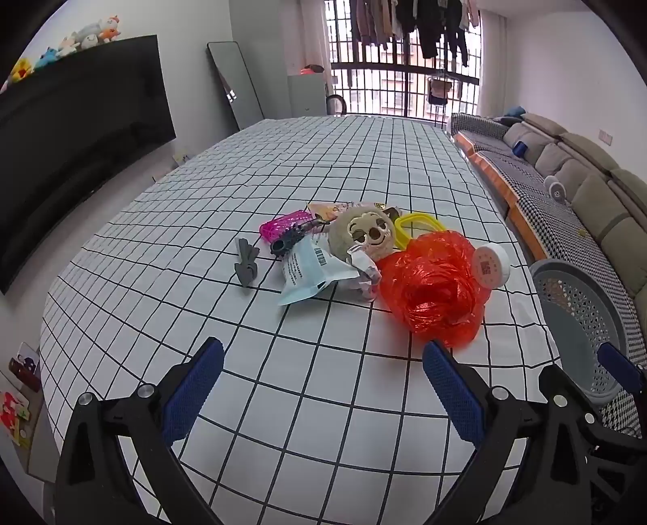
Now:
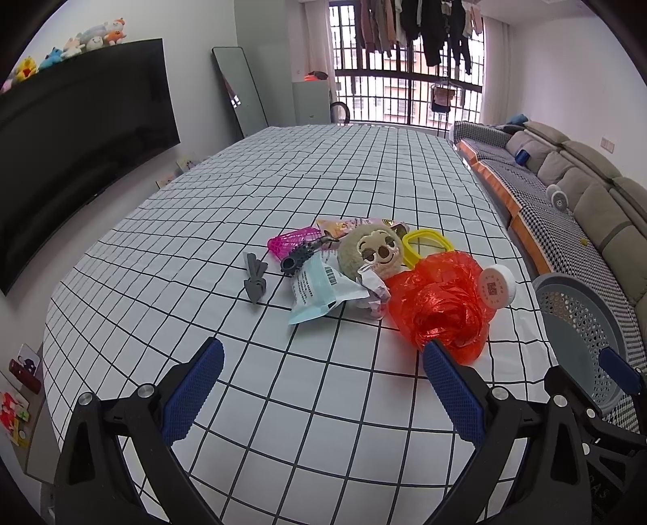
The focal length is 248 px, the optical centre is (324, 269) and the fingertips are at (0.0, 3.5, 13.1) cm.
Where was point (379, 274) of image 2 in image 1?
[370, 255]
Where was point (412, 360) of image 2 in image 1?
[405, 341]
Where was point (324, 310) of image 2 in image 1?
[313, 291]
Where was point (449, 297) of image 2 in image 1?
[439, 270]
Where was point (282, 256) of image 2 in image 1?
[272, 240]
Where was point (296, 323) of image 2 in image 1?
[286, 305]
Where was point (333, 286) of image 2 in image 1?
[323, 266]
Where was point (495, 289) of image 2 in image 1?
[489, 268]
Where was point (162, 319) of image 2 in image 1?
[155, 306]
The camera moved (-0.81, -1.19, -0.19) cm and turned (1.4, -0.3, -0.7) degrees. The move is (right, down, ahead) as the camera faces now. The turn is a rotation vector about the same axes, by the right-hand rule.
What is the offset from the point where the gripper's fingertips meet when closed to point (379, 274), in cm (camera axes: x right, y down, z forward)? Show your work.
Match in image 1: (370, 255)
Lens distortion: small
Without the rotation = (370, 255) rotated by (-1.4, 0.3, 0.7) degrees = (371, 262)
Parallax in y = 262 - 274 = -12 px
Pixels from centre = 262 - 269 = -7 px
Depth = (focal length * move down - pixels from centre * move ahead) / parallax = (248 * (-1.19) - (-7) * (-0.19)) / (-12) = (-295.12 - 1.33) / (-12) = -296.45 / (-12) = 24.7 cm
Right of the camera ≈ 5.6 cm
Down from the camera ≈ 0.4 cm
Offset = (right, down, depth) - fingertips = (5.6, 0.4, 24.7) - (0.0, 3.5, 13.1) = (5.6, -3.1, 11.6) cm
Between the fingers? no
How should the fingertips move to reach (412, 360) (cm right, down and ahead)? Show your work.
Match in image 1: (405, 341)
Lens distortion: too large to triangulate
Depth by eye ≈ 20.0 cm
Right of the camera ≈ 7.8 cm
Down from the camera ≈ 8.0 cm
Offset = (right, down, depth) - fingertips = (7.8, 8.0, 20.0) - (0.0, 3.5, 13.1) = (7.8, 4.5, 6.9) cm
Between the fingers? no
